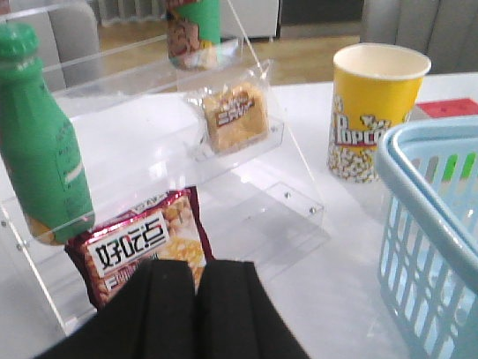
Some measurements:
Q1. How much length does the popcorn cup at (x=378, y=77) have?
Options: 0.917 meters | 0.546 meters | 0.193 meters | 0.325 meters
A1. 0.193 meters

